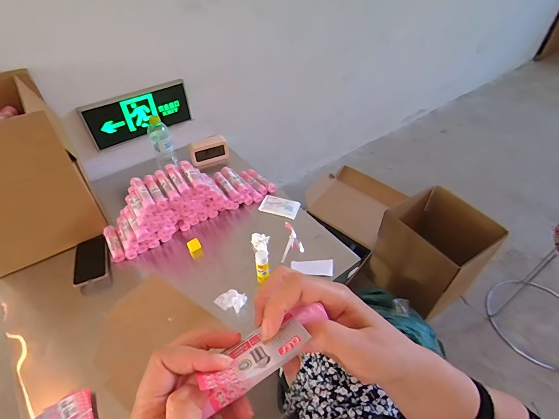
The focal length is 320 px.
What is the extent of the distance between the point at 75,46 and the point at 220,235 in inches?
39.11

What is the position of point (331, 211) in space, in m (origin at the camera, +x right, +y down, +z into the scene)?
(0.267, 0.012, 1.620)

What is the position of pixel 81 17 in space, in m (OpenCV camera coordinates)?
(-0.768, -0.745, 1.226)

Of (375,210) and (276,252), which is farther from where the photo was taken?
(375,210)

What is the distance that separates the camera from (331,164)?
2069 mm

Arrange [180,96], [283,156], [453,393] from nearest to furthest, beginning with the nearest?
1. [453,393]
2. [180,96]
3. [283,156]

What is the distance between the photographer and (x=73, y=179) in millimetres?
790

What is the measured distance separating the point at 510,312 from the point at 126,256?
5.048 feet

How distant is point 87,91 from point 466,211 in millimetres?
1649

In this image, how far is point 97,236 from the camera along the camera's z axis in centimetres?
92.0

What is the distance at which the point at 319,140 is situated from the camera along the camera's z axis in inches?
79.33

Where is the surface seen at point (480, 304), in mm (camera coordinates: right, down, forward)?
(871, 413, 1367)

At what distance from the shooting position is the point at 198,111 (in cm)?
184.2

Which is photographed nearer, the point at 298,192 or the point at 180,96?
the point at 180,96

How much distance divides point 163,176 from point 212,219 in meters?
0.217

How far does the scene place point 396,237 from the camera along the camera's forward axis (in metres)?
1.166

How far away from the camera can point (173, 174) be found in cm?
88.5

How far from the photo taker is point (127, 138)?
110.9 cm

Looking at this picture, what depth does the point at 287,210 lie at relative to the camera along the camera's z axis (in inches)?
40.20

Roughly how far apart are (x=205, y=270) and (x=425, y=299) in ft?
2.724

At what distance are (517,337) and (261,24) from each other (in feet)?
7.178

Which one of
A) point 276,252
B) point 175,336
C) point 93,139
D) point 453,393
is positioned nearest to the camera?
point 453,393

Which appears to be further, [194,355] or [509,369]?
[509,369]
